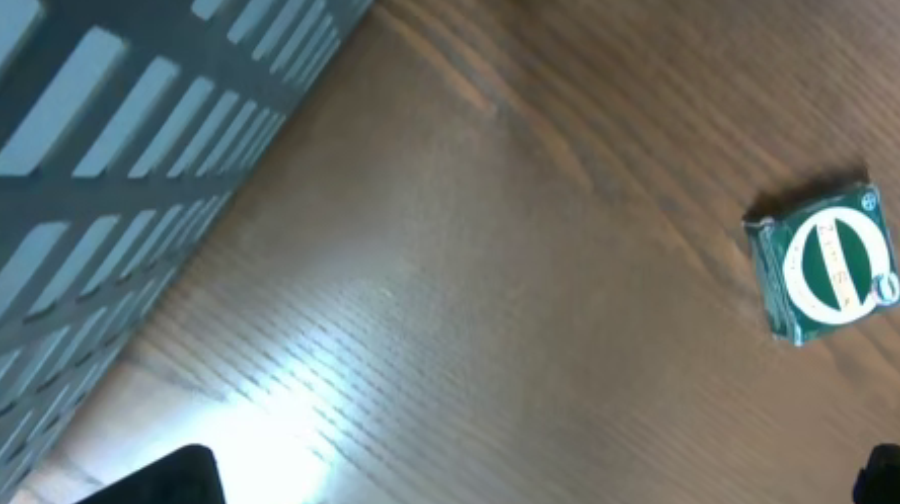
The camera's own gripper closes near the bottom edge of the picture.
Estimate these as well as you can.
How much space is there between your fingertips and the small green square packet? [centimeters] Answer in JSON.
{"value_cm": 26.2}
